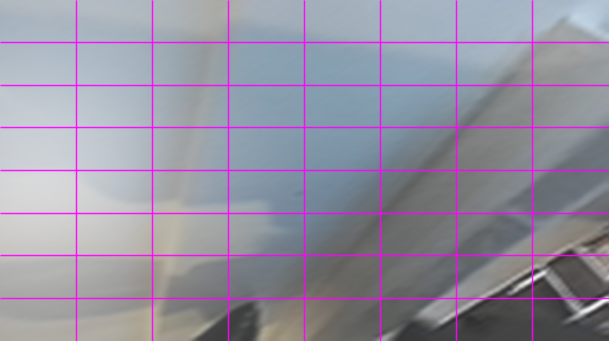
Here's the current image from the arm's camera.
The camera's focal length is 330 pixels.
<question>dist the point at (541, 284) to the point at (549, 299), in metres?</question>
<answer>About 0.07 m.</answer>
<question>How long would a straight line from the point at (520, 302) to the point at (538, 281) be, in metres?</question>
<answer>About 0.17 m.</answer>
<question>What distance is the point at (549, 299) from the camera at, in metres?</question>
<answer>About 1.68 m.</answer>
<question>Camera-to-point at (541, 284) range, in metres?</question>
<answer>About 1.71 m.</answer>
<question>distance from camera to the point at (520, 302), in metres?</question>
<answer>About 1.65 m.</answer>
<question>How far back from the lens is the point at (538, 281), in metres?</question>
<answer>About 1.70 m.</answer>
